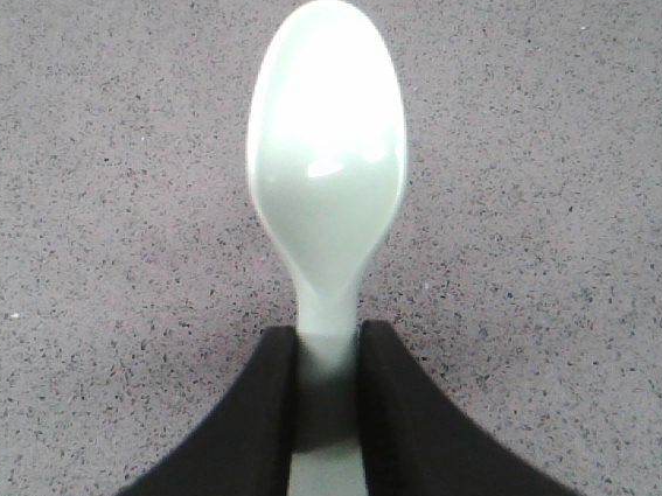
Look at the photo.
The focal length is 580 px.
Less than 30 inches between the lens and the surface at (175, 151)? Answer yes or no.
yes
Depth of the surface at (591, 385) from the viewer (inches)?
12.5 inches
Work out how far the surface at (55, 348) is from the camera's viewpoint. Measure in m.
0.318 metres
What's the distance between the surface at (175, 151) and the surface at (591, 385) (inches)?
10.7 inches
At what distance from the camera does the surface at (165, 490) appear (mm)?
66 millimetres
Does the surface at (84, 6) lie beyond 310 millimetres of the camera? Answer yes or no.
yes
